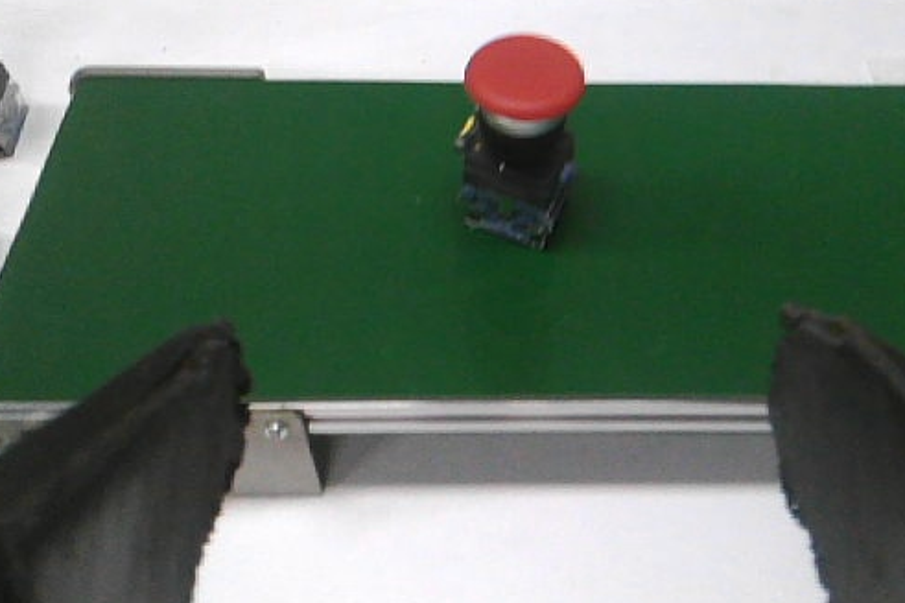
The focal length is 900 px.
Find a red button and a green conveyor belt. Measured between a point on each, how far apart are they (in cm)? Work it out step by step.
Red button: at (524, 74), depth ≈ 28.1 cm
Green conveyor belt: at (290, 211), depth ≈ 33.6 cm
Offset in the image plane ≈ 9.7 cm
Depth offset = 33.6 - 28.1 = 5.5 cm
Straight-line distance = √(offset in the image plane² + depth offset²) = √(9.7² + 5.5²) = 11.2 cm
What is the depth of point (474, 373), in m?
0.295
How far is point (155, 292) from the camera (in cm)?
31.2
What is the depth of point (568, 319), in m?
0.309
